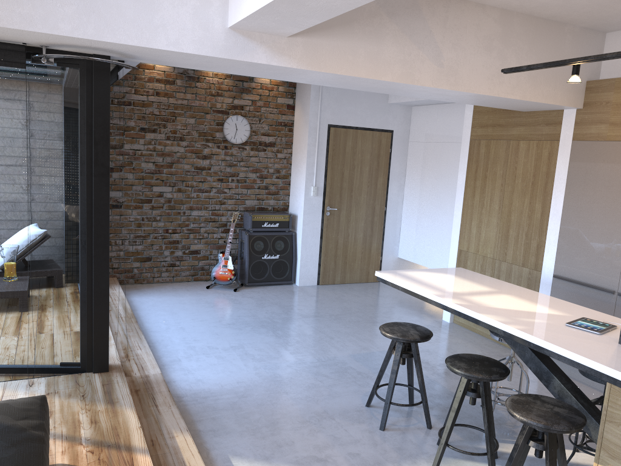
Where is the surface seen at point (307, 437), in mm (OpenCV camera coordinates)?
(-17, 1222, 3346)

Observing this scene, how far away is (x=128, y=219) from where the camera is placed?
649 centimetres

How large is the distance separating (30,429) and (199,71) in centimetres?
520

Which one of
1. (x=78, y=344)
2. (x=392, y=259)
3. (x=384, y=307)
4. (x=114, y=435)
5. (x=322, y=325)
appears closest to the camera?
(x=114, y=435)

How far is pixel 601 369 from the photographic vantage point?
2.38 meters

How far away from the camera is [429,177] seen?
7.07m

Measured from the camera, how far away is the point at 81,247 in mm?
3471

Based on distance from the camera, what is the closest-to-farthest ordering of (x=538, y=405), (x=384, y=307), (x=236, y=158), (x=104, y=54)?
(x=538, y=405) < (x=104, y=54) < (x=384, y=307) < (x=236, y=158)

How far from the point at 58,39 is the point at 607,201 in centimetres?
400

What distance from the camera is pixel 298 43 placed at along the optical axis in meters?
3.28

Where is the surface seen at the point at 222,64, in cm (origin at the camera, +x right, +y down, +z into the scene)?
(-55, -110, 335)

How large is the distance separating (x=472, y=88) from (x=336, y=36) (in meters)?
1.16

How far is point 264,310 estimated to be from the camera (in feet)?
19.5

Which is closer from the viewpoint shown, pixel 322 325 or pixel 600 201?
pixel 600 201

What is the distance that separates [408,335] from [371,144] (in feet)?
13.8

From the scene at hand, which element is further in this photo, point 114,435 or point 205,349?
point 205,349

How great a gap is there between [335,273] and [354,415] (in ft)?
12.2

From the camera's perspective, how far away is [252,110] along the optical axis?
6919mm

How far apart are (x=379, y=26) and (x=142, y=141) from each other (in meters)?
3.81

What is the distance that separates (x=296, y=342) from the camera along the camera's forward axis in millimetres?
5012

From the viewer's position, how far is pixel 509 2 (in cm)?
375

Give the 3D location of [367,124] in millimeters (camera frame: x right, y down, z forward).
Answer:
(762, -1558, 7152)

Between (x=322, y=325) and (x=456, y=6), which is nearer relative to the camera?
(x=456, y=6)
